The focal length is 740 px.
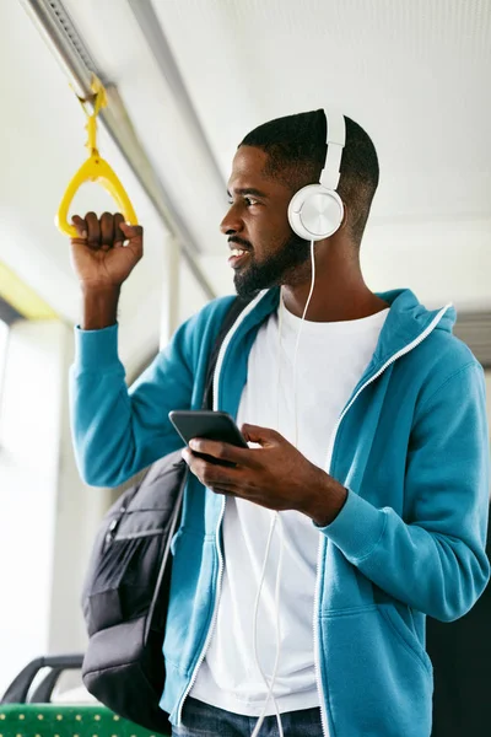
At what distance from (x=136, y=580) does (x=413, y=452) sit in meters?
0.47

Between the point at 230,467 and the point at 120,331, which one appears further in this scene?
the point at 120,331

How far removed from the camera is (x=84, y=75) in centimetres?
164

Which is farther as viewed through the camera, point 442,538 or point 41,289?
point 41,289

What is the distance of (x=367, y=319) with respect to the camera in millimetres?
1128

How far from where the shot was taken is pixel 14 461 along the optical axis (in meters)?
2.53

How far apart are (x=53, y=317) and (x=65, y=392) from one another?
28cm

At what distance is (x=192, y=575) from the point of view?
103 centimetres

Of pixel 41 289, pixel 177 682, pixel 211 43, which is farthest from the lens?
pixel 41 289

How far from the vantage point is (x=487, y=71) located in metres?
1.88

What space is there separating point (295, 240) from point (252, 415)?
0.28 meters

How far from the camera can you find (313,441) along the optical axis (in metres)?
1.01

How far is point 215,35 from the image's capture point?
1.73 meters

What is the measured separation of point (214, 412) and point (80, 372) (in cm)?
39

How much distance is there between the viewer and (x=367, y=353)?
1081mm

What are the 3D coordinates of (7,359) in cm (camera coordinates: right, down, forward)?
(-84, -3, 263)

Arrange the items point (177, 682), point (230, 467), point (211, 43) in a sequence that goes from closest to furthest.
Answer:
1. point (230, 467)
2. point (177, 682)
3. point (211, 43)

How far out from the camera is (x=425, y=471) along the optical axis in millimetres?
948

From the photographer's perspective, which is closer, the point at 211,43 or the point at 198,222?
the point at 211,43

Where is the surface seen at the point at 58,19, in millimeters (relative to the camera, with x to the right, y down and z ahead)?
(-368, -687, 1458)

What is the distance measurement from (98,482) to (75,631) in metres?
1.53

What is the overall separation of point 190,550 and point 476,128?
160cm

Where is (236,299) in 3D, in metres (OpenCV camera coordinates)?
(-0.02, -0.11, 1.22)
